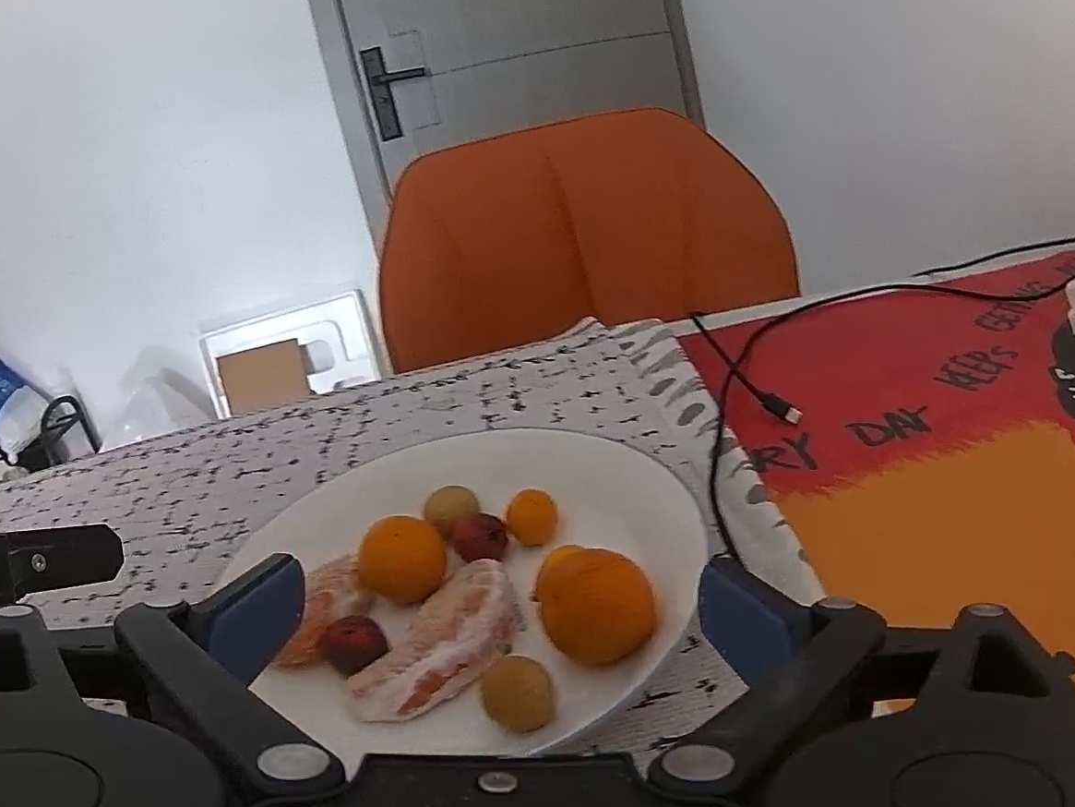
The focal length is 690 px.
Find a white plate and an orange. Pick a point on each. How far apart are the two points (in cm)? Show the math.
White plate: at (618, 499), depth ≈ 29.9 cm
Orange: at (403, 554), depth ≈ 28.5 cm
Offset across the image ≈ 9.5 cm
Depth offset = 29.9 - 28.5 = 1.4 cm
Distance = √(offset across the image² + depth offset²) = √(9.5² + 1.4²) = 9.6 cm
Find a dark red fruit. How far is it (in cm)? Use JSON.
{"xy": [352, 642], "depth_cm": 25.7}
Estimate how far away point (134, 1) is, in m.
1.40
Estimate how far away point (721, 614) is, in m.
0.12
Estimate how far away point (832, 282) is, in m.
1.20
